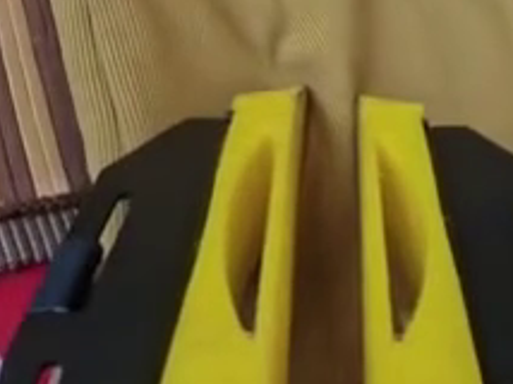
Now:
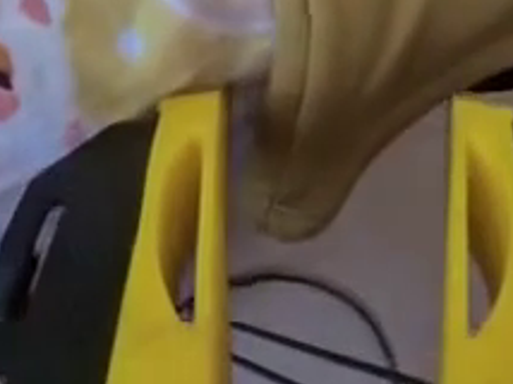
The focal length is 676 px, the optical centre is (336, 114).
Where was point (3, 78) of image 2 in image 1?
out of view
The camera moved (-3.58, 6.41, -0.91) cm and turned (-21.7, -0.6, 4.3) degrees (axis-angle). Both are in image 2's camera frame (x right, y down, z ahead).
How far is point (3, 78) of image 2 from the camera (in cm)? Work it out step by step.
Match in image 1: out of view, so can't triangulate
Depth ~ 14.1 cm
